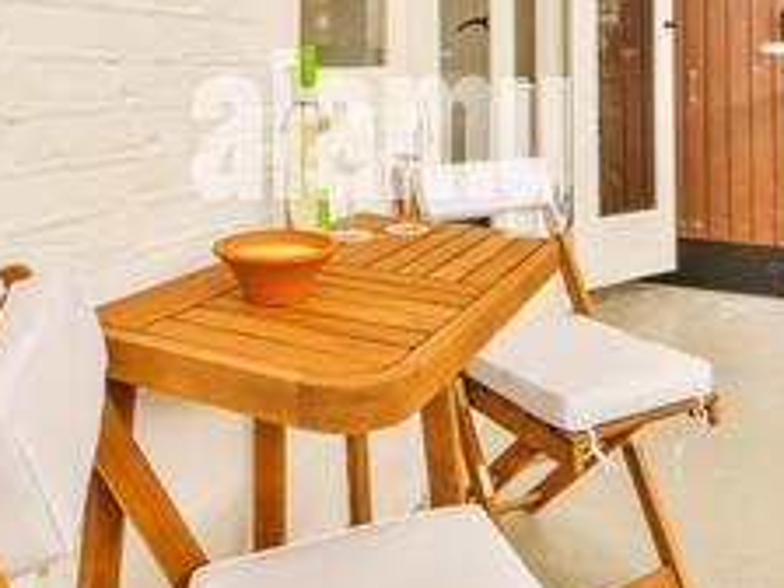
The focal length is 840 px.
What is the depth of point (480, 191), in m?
2.197
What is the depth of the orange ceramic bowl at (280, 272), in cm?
116.3
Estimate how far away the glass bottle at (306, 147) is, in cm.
154.4
